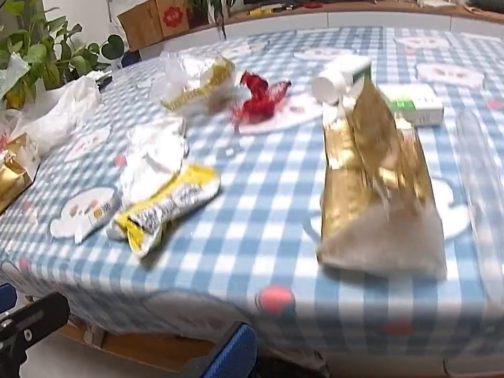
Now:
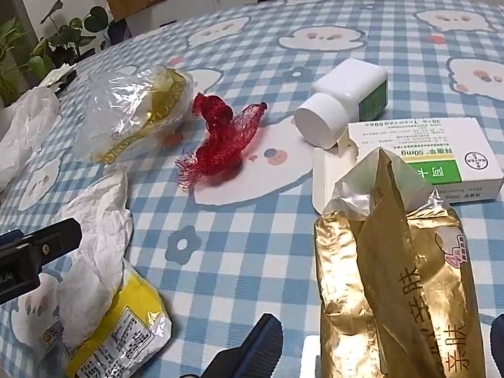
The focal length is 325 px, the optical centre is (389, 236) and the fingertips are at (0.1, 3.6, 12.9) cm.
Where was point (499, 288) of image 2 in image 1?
[444, 165]
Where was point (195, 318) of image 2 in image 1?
[236, 184]
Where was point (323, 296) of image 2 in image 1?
[329, 162]
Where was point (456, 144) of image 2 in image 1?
[413, 95]
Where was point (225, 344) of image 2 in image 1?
[257, 194]
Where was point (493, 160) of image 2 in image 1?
[438, 101]
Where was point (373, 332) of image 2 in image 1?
[361, 172]
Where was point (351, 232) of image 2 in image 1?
[348, 124]
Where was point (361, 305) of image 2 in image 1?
[354, 159]
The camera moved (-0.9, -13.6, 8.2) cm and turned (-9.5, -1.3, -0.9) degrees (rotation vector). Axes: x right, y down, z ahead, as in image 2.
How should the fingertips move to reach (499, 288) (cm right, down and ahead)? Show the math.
Same point in image 1: (444, 165)
Lens distortion: small
With the camera's turn undone = (444, 165) rotated by (9.5, 1.3, 0.9) degrees = (456, 106)
Parallax in y = 106 - 288 = -182 px
Pixels from centre = 106 - 236 = -130 px
Depth = (focal length * move down - pixels from centre * move ahead) / parallax = (325 * (-13.6) - (-130) * 8.2) / (-182) = (-4420 - (-1066)) / (-182) = -3354 / (-182) = 18.4 cm
Right of the camera ~ 6.5 cm
Down from the camera ~ 3.1 cm
From the fingertips = (right, down, depth) - fingertips = (6.5, 3.1, 18.4) - (0.1, 3.6, 12.9) = (6.4, -0.5, 5.5) cm
Between the fingers? no
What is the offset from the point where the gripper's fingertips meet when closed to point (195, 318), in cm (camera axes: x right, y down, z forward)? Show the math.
Same point in image 1: (236, 184)
Lens distortion: too large to triangulate
Estimated depth ~ 16.3 cm
Right of the camera ~ -11.5 cm
Down from the camera ~ 4.8 cm
From the fingertips = (right, down, depth) - fingertips = (-11.5, 4.8, 16.3) - (0.1, 3.6, 12.9) = (-11.6, 1.2, 3.4) cm
Between the fingers? no
